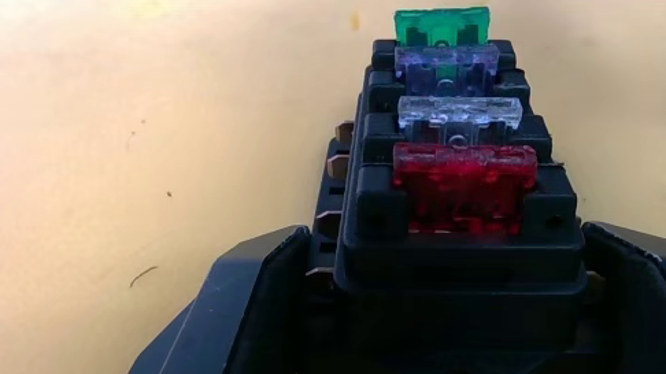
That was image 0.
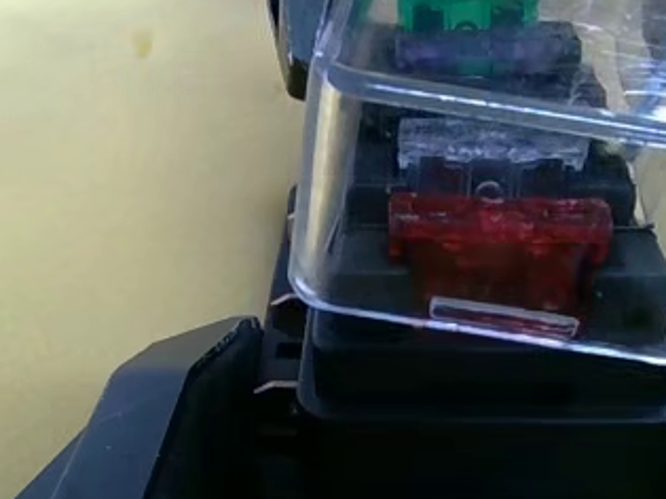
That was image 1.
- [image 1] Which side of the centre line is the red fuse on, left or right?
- right
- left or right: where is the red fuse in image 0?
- right
